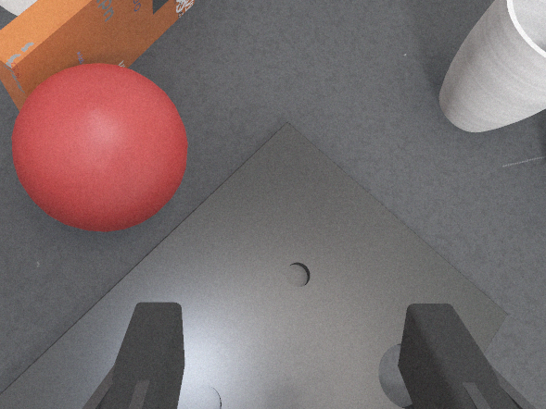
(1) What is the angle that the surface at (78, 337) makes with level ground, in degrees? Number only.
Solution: 0
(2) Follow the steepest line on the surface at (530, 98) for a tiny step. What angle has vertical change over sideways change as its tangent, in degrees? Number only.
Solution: 86
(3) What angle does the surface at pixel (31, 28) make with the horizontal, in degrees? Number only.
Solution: 0
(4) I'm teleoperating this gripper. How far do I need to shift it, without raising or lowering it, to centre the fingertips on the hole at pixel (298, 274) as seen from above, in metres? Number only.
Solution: 0.032
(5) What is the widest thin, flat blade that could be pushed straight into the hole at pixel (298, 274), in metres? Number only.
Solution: 0.009
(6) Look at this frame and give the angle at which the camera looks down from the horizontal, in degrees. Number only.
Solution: 68
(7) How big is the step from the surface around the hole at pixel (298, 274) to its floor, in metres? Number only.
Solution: 0.004
